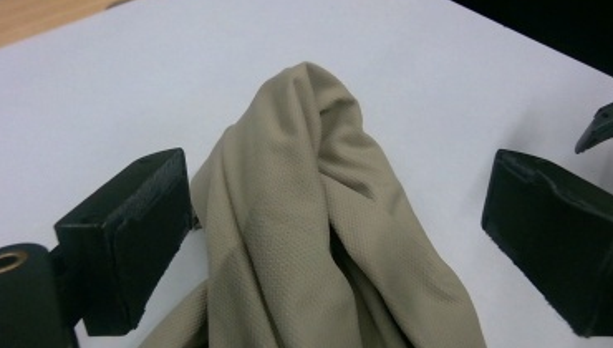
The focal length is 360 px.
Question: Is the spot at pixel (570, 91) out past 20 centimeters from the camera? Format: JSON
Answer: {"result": true}

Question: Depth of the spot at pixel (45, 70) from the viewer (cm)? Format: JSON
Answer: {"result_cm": 25.7}

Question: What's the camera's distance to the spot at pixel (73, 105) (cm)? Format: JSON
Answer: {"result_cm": 24.2}

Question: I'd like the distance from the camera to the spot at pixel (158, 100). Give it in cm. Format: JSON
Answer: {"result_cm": 25.5}

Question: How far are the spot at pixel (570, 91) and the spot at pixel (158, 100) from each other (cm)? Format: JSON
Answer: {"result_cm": 35.0}

